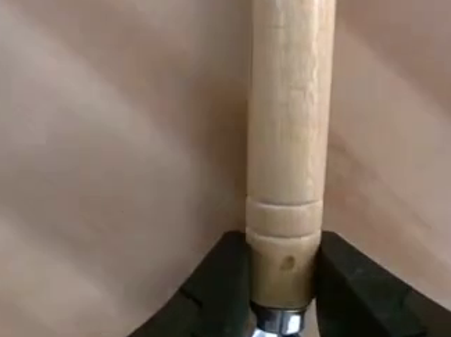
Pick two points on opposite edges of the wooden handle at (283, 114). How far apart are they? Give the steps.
Physical size ≈ 1.6 cm
Edges: (250, 113), (328, 116)
Apparent size = sqrt((328 - 250)^2 + (116 - 113)^2) = 78 px
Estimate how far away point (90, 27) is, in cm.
10.5
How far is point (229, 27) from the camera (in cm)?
10.5
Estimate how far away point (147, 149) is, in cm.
11.1
